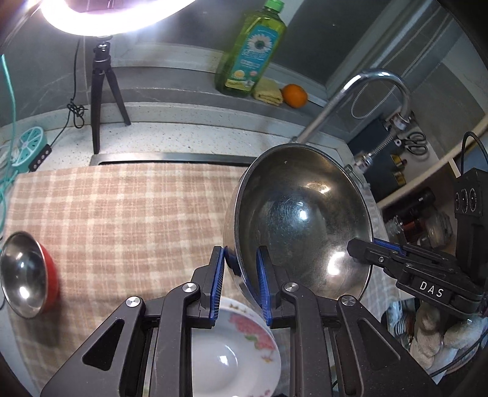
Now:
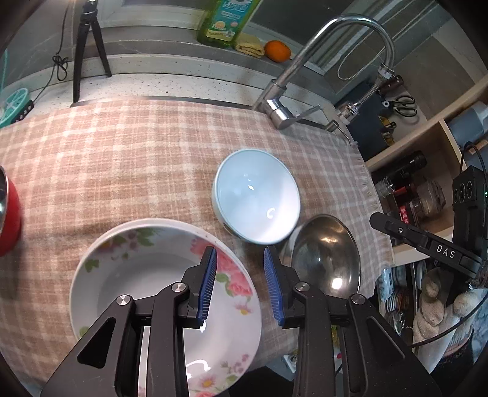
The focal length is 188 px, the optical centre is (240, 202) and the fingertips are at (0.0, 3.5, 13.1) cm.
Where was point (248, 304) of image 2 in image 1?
[271, 356]
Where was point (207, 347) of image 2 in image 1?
[237, 386]
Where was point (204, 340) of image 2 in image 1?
[236, 380]
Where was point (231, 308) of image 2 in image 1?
[257, 358]
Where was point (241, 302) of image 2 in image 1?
[265, 354]
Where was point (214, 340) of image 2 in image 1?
[243, 381]
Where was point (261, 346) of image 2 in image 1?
[279, 382]
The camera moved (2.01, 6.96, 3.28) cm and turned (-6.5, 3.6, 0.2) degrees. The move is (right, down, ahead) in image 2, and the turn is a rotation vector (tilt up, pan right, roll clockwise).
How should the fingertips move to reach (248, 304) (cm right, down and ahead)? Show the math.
In image 1: (271, 356)
Lens distortion: too large to triangulate
Depth ≈ 16.0 cm
Right of the camera ≈ 0.7 cm
Down from the camera ≈ 9.7 cm
From the fingertips = (right, down, depth) - fingertips = (0.7, 9.7, 16.0) - (0.0, 3.5, 13.1) = (0.7, 6.2, 2.9) cm
Would the fingertips close on that exact spot? no
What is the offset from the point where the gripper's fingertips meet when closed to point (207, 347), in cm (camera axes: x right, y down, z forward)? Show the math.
In image 1: (237, 386)
Lens distortion: too large to triangulate
Depth ≈ 15.3 cm
Right of the camera ≈ -3.5 cm
Down from the camera ≈ 15.3 cm
From the fingertips = (right, down, depth) - fingertips = (-3.5, 15.3, 15.3) - (0.0, 3.5, 13.1) = (-3.5, 11.8, 2.2) cm
Would the fingertips close on that exact spot? no
